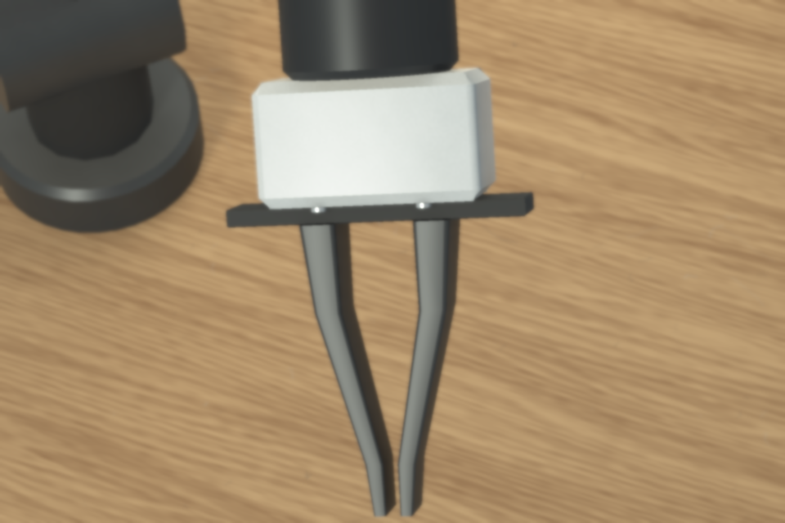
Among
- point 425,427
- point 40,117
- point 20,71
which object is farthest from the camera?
point 40,117

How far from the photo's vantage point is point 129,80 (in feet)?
3.689

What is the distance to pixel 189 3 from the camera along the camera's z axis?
1261 millimetres

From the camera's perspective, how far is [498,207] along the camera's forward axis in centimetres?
72.0

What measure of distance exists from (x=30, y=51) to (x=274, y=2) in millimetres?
225

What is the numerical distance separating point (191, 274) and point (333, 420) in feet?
0.374

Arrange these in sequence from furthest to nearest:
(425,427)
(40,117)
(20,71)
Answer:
(40,117) → (20,71) → (425,427)

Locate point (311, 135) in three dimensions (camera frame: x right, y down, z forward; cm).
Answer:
(-2.6, -4.0, 72.2)

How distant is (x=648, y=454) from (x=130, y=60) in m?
0.309

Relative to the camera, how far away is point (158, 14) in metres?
1.080

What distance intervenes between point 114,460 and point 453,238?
0.401 m

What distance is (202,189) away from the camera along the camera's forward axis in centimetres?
118.4

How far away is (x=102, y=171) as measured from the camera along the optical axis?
3.767 feet

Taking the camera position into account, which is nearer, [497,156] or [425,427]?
[425,427]

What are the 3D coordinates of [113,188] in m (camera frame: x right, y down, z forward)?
(-0.139, -0.036, 1.143)

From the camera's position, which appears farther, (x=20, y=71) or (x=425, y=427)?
(x=20, y=71)

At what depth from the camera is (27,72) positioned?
42.14 inches

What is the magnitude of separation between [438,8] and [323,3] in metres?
0.036

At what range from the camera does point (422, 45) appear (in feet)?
2.325

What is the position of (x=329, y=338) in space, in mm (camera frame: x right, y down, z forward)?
(-20, 25, 737)

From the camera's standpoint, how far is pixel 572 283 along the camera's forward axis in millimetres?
1141

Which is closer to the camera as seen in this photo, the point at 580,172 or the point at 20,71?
the point at 20,71

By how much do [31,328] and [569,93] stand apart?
0.308 meters
